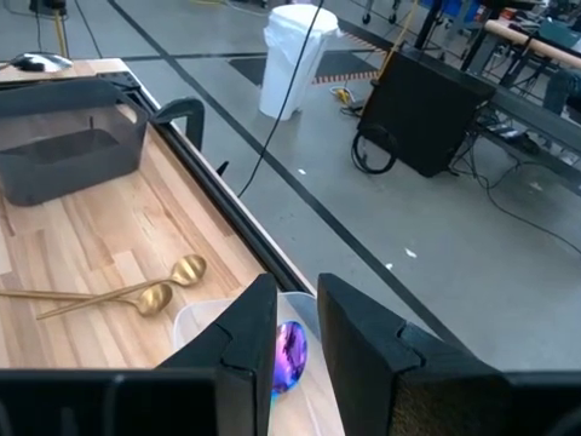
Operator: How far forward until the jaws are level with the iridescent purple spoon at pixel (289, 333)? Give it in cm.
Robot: 21.6
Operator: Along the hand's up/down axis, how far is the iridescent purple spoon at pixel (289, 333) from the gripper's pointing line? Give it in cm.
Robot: down 17.6
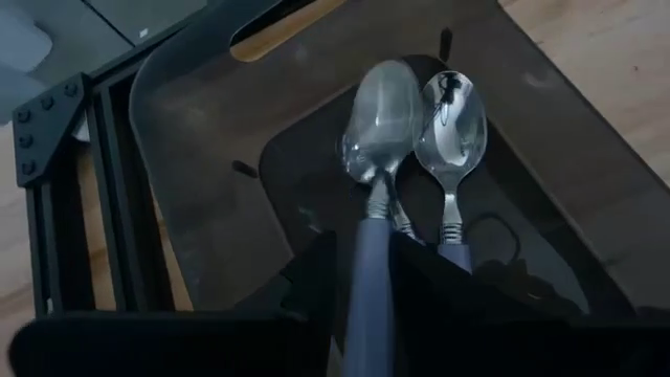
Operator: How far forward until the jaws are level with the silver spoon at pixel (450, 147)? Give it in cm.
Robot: 5.0
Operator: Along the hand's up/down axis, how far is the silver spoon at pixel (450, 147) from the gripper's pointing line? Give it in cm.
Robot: up 2.3
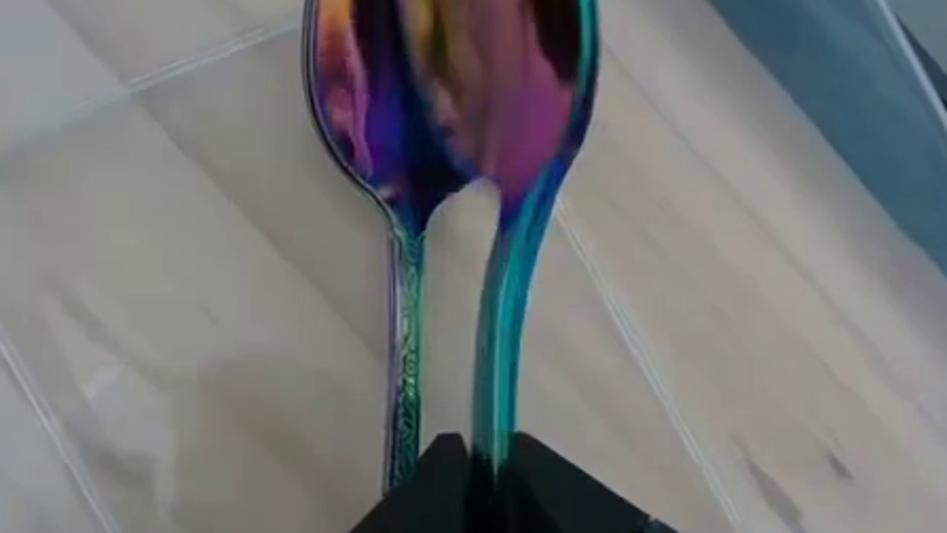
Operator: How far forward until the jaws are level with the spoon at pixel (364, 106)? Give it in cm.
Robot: 2.6
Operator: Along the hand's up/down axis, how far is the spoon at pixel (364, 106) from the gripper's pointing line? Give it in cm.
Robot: up 5.2
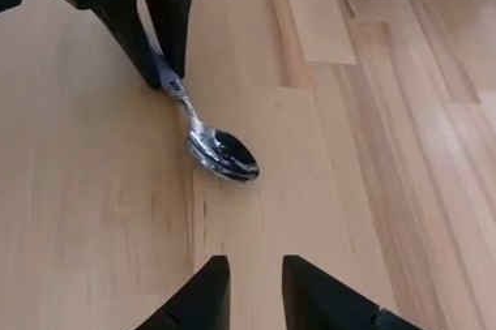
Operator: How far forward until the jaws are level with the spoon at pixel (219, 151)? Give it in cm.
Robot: 13.6
